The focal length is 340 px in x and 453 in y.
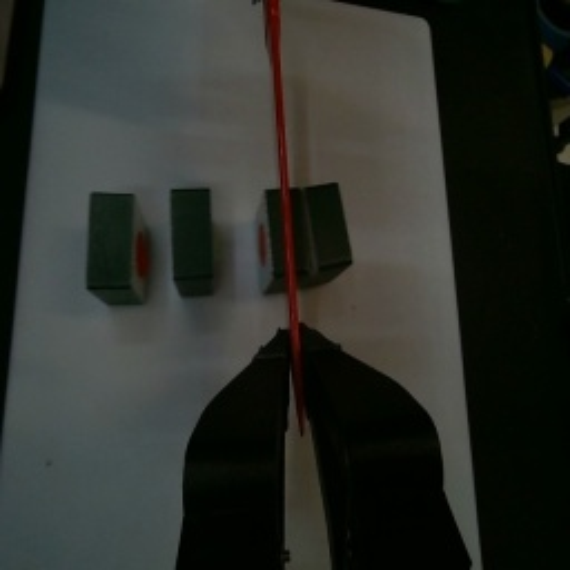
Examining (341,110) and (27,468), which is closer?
(27,468)

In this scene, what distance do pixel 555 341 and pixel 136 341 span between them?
262 millimetres

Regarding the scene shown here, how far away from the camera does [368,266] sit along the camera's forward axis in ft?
0.701

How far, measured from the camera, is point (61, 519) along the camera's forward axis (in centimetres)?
16.4

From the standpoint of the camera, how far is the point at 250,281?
0.201 meters

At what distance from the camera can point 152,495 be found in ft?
0.566

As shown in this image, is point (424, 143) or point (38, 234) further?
point (424, 143)

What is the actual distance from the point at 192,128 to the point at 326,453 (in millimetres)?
169

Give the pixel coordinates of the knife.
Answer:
(286, 203)

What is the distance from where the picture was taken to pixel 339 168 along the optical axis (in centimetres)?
22.3

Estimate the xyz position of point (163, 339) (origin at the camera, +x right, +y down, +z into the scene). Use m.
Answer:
(-0.067, 0.022, 0.187)

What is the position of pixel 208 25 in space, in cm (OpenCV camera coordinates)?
(-5.2, -13.0, 22.6)

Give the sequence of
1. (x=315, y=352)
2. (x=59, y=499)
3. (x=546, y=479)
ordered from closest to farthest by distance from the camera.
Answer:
1. (x=315, y=352)
2. (x=59, y=499)
3. (x=546, y=479)

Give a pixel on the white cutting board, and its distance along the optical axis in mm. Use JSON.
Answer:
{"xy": [112, 90], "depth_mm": 208}

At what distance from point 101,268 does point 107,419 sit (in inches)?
2.43

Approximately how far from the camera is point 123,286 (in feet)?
0.510

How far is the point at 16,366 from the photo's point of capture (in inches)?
6.81

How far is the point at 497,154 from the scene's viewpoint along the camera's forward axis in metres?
0.245

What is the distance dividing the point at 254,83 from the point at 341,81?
0.060 meters
